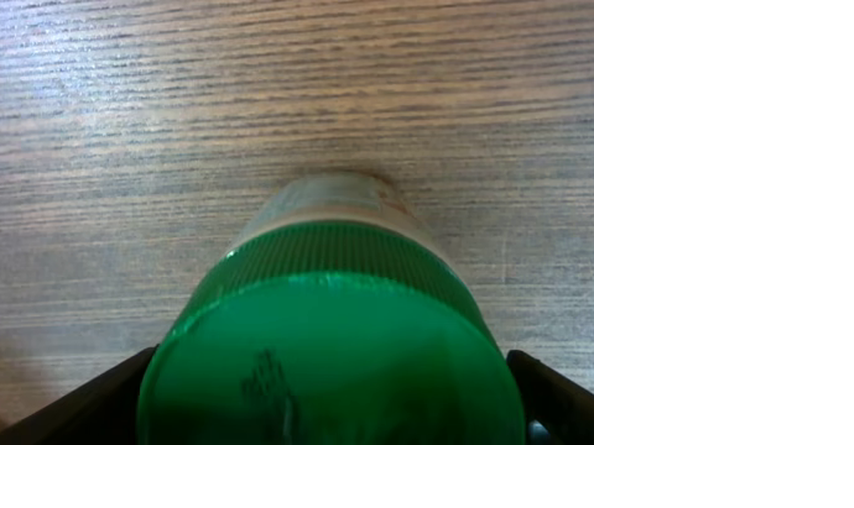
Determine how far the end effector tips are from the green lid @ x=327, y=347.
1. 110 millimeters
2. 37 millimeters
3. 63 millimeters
2.
